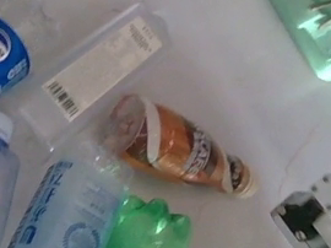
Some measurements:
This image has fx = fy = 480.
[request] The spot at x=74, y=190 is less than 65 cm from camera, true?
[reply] Yes
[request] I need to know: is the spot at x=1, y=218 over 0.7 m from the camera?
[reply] No
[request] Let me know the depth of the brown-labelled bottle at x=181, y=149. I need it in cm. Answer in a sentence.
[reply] Looking through the camera, the brown-labelled bottle at x=181, y=149 is about 39.4 cm away.
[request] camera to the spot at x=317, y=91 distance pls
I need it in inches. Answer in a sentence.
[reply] Relative to the camera, the spot at x=317, y=91 sits at a depth of 25.4 in.
